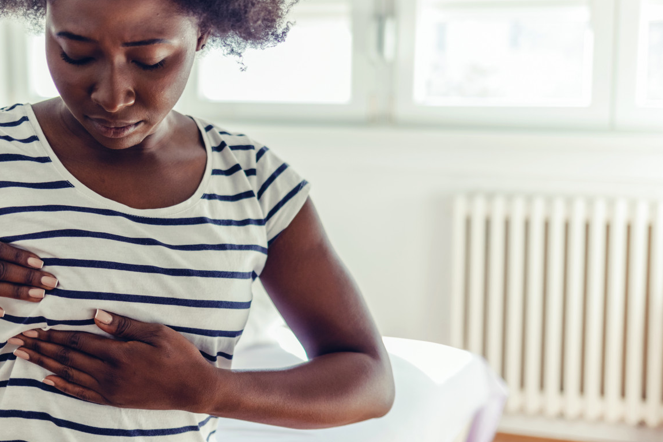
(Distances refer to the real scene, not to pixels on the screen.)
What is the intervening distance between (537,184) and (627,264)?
1.11 ft

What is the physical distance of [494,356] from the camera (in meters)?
2.85

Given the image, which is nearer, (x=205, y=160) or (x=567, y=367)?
(x=205, y=160)

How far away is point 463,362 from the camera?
6.82 ft

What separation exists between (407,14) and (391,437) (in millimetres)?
1664

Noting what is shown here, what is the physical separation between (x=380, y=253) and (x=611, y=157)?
29.4 inches

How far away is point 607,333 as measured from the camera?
280 centimetres

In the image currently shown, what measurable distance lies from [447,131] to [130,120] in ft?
6.80

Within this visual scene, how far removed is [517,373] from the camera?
286 centimetres

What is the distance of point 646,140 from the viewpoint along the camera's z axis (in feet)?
8.83

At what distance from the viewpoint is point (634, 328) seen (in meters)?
2.72

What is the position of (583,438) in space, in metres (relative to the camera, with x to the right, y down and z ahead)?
(0.75, 0.65, 2.90)

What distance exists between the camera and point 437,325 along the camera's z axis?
2.99 meters

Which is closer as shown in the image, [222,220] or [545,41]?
[222,220]

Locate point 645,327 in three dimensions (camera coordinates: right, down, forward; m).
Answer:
(0.89, 0.30, 2.77)

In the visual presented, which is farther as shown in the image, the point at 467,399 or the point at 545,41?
the point at 545,41

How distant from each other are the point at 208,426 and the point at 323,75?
7.23ft

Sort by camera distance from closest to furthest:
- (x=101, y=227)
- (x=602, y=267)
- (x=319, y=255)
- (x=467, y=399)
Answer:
1. (x=101, y=227)
2. (x=319, y=255)
3. (x=467, y=399)
4. (x=602, y=267)

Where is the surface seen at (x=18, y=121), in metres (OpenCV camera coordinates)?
(-0.31, -0.10, 0.93)

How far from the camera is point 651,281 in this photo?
8.91 feet

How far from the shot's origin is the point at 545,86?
9.46 ft

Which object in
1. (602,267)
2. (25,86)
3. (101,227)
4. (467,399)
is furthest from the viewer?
(25,86)

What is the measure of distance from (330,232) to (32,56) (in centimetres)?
130
